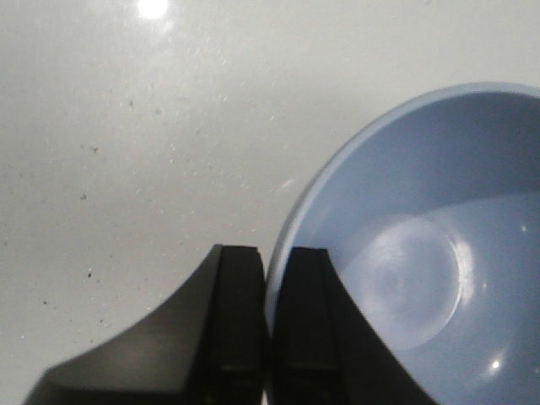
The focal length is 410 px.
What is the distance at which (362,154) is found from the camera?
0.129m

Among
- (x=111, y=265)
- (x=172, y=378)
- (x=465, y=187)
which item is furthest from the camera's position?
(x=111, y=265)

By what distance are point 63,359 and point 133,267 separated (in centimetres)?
5.3

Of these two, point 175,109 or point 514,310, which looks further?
point 175,109

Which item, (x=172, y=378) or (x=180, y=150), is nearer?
(x=172, y=378)

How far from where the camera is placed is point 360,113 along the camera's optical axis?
0.702 ft

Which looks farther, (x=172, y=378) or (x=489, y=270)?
(x=489, y=270)

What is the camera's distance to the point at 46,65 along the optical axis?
0.673ft

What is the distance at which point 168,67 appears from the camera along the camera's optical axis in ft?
0.685

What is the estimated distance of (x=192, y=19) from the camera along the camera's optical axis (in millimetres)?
211

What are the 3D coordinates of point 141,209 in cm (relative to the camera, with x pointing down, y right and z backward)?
(1.3, -6.4, -20.4)

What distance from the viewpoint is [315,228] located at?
0.140 meters

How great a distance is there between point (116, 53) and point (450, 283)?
0.185 metres

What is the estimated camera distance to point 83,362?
65 millimetres

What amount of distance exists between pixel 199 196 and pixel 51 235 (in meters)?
0.073

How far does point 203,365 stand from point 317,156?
151 mm

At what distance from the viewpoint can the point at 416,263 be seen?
0.159 m

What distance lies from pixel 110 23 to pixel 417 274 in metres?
0.185

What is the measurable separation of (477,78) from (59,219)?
0.224 m

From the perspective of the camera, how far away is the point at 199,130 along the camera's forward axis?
208 millimetres

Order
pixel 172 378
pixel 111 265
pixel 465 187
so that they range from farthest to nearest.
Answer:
1. pixel 111 265
2. pixel 465 187
3. pixel 172 378

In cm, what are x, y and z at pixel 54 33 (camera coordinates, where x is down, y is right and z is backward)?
(-7.4, -10.7, -20.6)

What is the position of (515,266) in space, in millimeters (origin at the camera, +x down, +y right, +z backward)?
(31, 93, -158)
